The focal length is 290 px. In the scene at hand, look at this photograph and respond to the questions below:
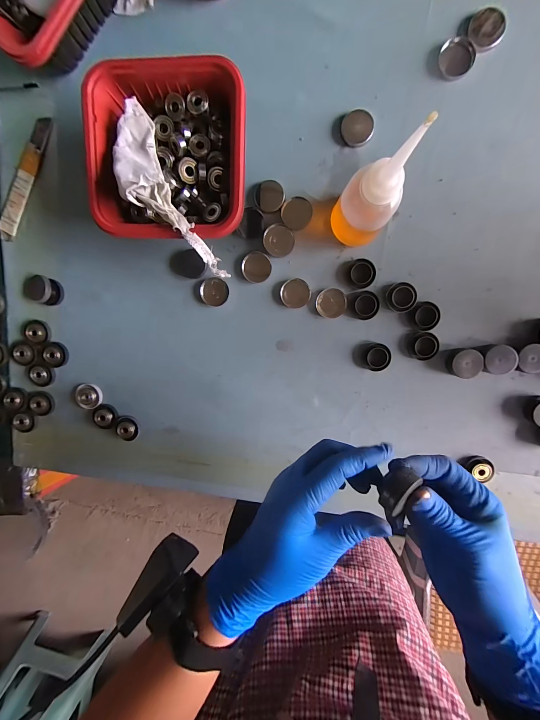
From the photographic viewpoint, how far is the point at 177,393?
373mm

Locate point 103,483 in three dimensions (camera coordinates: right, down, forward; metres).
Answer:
(-0.693, 0.513, 1.187)

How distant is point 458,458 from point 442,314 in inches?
6.97

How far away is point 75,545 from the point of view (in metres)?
1.335

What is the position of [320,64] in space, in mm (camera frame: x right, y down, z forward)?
(53, -312, 302)

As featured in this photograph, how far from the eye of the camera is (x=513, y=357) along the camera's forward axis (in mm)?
313

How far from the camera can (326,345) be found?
342mm

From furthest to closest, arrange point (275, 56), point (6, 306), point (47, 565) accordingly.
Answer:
point (47, 565)
point (6, 306)
point (275, 56)

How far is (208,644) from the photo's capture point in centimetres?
20.7

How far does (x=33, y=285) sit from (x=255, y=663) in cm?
60.1

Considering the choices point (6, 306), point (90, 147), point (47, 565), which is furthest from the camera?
point (47, 565)

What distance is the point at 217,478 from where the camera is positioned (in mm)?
387

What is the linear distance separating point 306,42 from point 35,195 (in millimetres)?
353

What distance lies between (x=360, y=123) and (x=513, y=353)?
0.975 feet

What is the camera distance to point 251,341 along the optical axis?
35.1 centimetres

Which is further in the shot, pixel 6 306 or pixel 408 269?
pixel 6 306

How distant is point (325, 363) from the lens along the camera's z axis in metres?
0.345

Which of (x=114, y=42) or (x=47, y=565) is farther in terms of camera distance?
(x=47, y=565)

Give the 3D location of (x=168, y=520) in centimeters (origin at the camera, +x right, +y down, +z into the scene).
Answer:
(-42.6, 67.1, 119.2)

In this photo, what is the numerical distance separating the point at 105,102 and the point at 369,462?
1.313ft

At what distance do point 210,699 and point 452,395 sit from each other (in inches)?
21.57

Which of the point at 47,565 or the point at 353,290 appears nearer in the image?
the point at 353,290

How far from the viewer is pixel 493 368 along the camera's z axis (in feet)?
1.032
